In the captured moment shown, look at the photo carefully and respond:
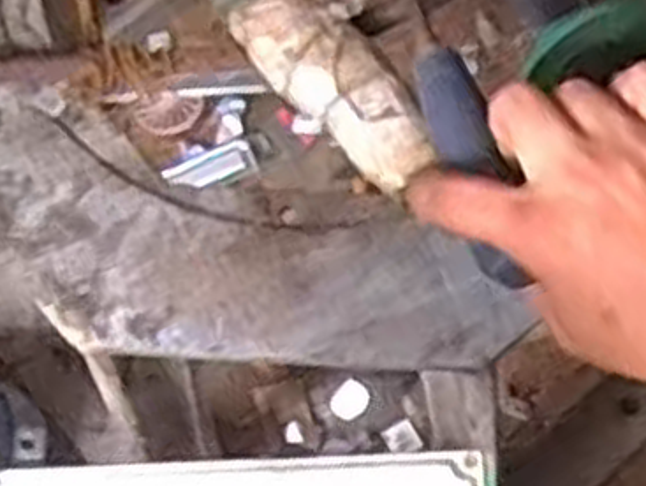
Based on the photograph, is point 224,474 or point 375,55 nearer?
point 224,474

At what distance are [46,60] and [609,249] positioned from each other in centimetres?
26.8

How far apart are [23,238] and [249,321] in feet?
0.331

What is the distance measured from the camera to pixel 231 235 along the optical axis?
0.540 m

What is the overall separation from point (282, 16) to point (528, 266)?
0.179 meters

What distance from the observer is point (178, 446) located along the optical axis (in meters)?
0.680

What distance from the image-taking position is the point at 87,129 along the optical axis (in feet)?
1.834

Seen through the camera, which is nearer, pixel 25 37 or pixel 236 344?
pixel 236 344

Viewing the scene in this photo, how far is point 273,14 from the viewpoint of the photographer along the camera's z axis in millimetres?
560

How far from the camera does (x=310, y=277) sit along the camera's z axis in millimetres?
524

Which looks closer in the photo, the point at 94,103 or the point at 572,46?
the point at 572,46

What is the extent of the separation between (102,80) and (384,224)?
0.454 ft

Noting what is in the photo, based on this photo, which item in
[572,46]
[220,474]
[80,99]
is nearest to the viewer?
[220,474]

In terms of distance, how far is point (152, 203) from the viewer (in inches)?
21.36

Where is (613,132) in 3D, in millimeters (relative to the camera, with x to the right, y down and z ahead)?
(99, -38, 440)

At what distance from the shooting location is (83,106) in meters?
0.561

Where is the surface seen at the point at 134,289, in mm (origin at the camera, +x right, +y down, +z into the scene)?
(-76, 19, 531)

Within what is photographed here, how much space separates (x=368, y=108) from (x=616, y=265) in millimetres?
148

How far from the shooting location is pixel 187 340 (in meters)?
0.521

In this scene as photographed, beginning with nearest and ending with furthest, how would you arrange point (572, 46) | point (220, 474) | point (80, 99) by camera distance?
point (220, 474) → point (572, 46) → point (80, 99)

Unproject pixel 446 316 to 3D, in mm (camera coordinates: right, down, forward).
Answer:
(49, 29, 518)

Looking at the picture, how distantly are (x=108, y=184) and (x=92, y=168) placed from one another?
0.011m

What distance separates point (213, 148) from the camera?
0.932 m
